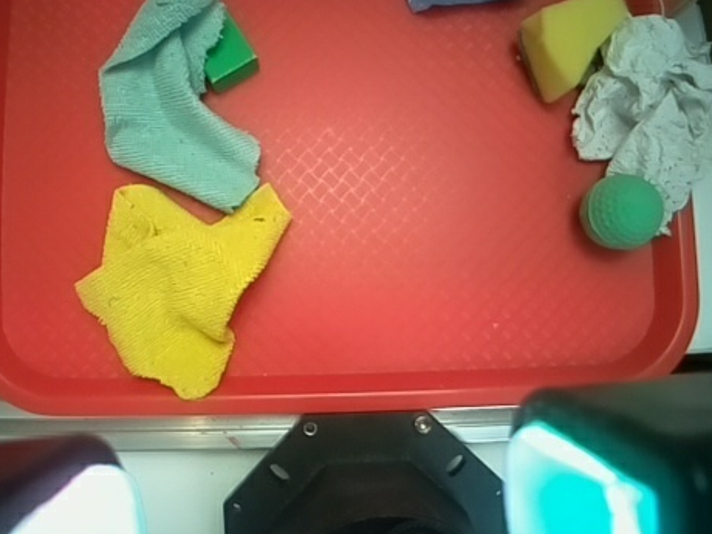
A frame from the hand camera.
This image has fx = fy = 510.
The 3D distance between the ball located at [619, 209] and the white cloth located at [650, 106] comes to 6.7 centimetres.
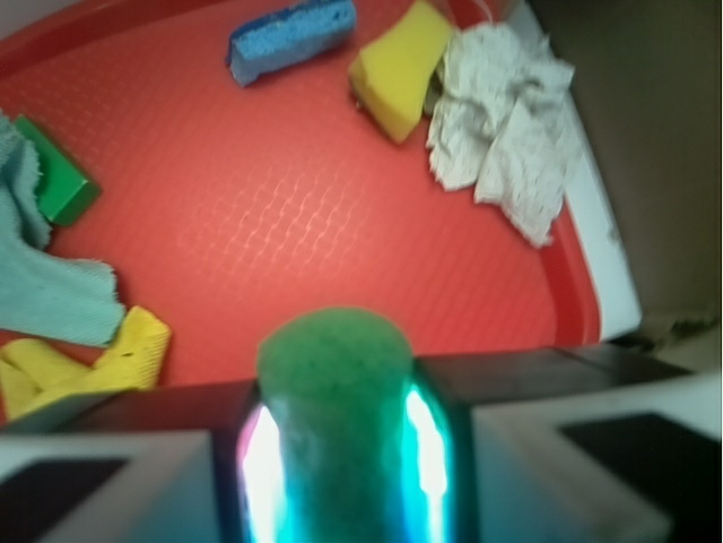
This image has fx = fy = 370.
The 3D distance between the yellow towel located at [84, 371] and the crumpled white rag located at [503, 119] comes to 25.7 centimetres.
